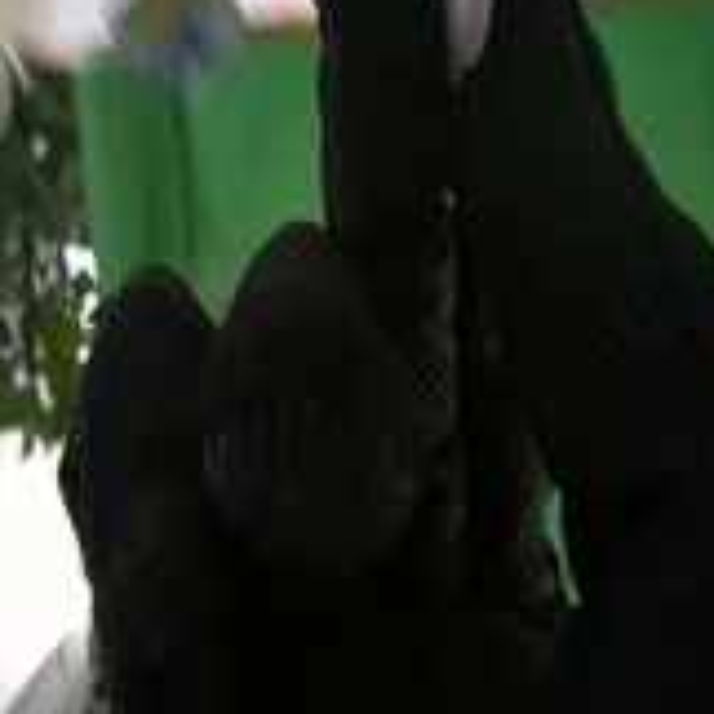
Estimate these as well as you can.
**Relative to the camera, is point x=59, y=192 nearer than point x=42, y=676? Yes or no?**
Yes.

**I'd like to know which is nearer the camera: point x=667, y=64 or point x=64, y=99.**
Point x=667, y=64.

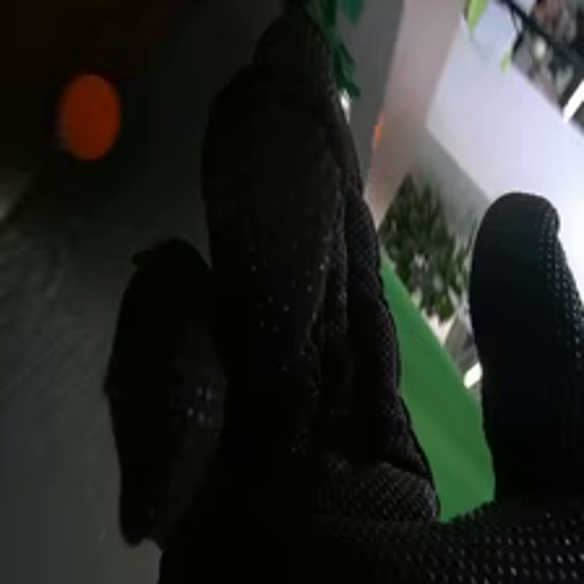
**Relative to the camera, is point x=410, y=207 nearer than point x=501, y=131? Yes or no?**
No.

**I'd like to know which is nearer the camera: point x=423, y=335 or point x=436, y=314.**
Point x=423, y=335.

